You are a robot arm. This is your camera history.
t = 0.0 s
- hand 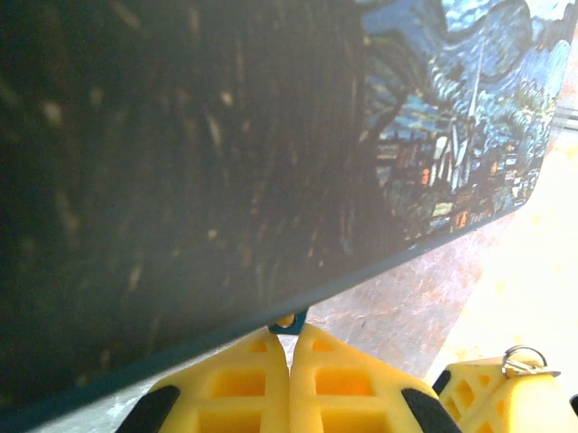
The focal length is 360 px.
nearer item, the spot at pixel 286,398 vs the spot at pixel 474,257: The spot at pixel 286,398.
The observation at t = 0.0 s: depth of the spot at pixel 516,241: 651 millimetres.
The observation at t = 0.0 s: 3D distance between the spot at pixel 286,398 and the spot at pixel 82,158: 51 millimetres.
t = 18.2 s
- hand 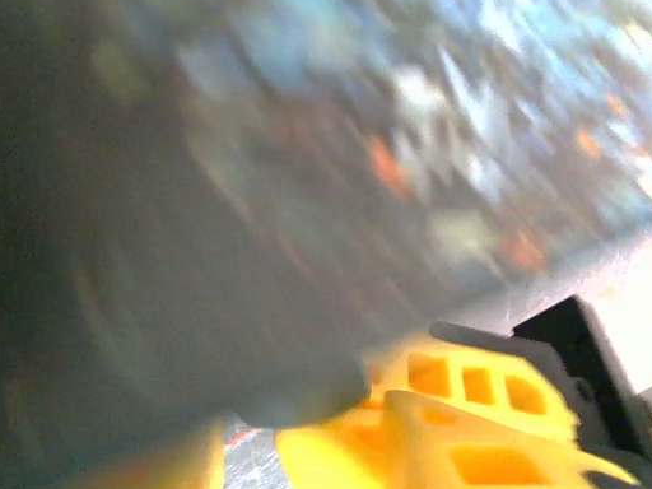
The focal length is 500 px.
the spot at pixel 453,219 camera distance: 220 millimetres.
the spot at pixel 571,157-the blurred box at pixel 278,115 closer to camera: The blurred box at pixel 278,115.
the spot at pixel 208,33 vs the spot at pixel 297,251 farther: The spot at pixel 297,251.
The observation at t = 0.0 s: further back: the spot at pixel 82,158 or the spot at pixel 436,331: The spot at pixel 436,331.
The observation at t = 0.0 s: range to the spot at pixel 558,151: 667 millimetres.
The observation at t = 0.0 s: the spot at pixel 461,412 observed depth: 145 millimetres.
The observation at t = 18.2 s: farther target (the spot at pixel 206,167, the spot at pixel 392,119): The spot at pixel 392,119.
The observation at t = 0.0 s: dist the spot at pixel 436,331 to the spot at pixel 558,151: 447 millimetres.
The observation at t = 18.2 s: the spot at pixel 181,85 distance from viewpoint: 118 millimetres.
